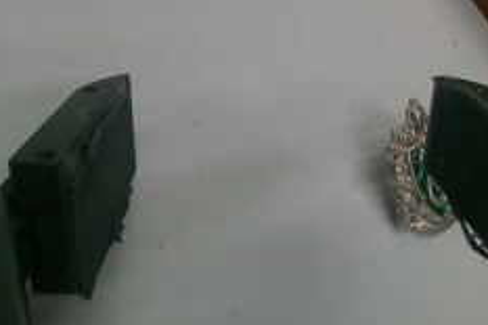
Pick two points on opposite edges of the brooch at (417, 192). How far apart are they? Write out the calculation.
True span ≈ 3.2 cm
Endpoints: (400, 126), (428, 231)
Span in pixels = sqrt((428 - 400)^2 + (231 - 126)^2) = 109 px
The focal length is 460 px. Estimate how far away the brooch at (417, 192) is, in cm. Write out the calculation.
Depth = focal length * true span / span in pixels = 460 * 3.2 / 109 = 13.5 cm
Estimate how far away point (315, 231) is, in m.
0.12
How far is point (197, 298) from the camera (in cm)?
10.0
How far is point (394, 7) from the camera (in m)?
0.19
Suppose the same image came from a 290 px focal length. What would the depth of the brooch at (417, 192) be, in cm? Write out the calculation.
Depth = focal length * true span / span in pixels = 290 * 3.2 / 109 = 8.5 cm
